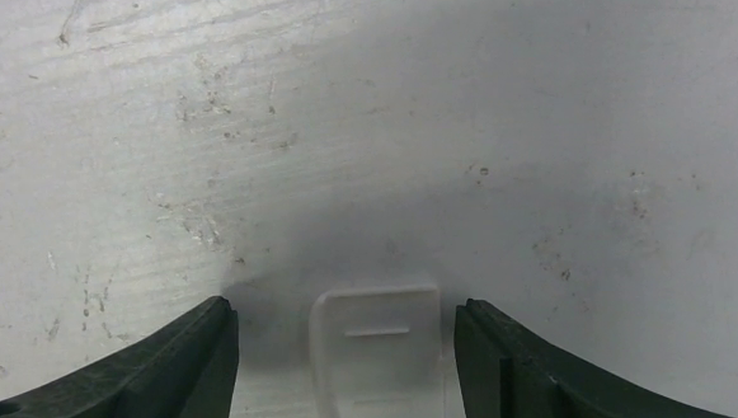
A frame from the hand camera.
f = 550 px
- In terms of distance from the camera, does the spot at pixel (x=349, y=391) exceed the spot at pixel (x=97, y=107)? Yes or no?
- Yes.
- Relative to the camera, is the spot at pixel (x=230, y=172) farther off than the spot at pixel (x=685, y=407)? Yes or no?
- Yes.
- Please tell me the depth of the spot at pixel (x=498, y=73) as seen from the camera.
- Roughly 13 cm.
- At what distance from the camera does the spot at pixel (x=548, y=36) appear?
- Estimated at 13 cm.
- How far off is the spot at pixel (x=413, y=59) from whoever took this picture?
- 13 cm or so.
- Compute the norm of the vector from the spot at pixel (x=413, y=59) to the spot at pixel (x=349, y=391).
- Close to 9 cm.
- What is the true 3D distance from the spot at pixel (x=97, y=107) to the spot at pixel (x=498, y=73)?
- ~10 cm
